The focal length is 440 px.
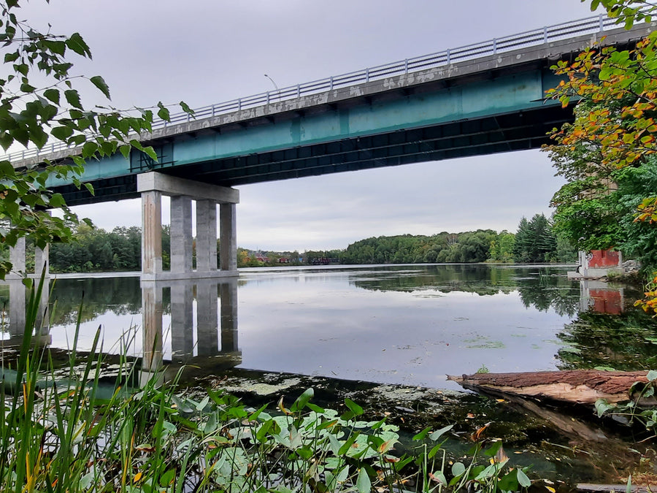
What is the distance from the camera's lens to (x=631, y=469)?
2.47 meters

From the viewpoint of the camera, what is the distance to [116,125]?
1.97 metres

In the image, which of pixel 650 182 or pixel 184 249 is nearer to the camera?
pixel 650 182

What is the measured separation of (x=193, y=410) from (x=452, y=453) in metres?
1.68

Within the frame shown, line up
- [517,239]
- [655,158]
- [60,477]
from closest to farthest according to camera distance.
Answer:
[60,477] < [655,158] < [517,239]

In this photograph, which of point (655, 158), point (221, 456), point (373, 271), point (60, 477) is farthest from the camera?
point (373, 271)

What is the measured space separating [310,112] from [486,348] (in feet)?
50.9

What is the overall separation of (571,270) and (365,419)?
112 feet

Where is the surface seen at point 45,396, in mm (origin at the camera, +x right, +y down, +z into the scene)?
(-1026, 549, 1729)

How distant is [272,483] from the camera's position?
91.7 inches

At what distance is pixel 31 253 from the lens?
44.0 metres

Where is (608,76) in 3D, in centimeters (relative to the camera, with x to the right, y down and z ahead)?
(157, -95, 233)

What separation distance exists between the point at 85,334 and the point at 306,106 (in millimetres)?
13607

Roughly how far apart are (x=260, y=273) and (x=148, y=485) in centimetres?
4449

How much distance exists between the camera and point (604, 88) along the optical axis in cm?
249

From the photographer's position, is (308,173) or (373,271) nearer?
(308,173)

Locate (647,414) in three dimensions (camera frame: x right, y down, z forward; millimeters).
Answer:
(2311, 1212, 2992)

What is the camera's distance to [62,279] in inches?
1380

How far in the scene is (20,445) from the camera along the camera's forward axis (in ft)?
4.49

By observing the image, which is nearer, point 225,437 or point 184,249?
point 225,437

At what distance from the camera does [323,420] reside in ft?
7.82

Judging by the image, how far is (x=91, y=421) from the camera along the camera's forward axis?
71.1 inches

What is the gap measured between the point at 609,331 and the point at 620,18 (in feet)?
20.6
